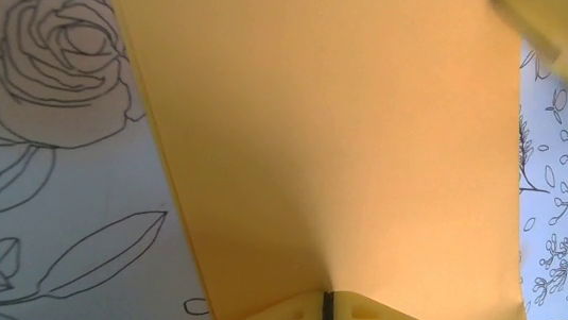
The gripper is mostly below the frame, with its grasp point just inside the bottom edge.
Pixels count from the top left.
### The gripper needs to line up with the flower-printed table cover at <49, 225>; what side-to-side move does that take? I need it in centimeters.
4.1 cm left

